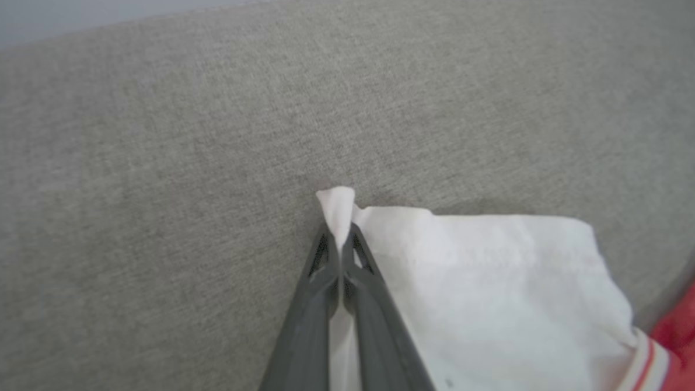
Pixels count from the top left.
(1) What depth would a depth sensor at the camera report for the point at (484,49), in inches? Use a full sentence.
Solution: From the viewpoint of this photo, the point at (484,49) is 6 inches away.
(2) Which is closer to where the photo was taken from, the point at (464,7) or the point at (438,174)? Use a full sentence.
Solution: In this photo, of the point at (464,7) and the point at (438,174), the one closer to the camera is the point at (438,174).
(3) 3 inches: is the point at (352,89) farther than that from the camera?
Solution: Yes
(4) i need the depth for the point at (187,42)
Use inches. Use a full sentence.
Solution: From where the picture was taken, the point at (187,42) is about 5 inches away.
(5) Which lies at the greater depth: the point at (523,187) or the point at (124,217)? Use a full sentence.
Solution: In this photo, of the point at (523,187) and the point at (124,217), the more distant one is the point at (523,187).
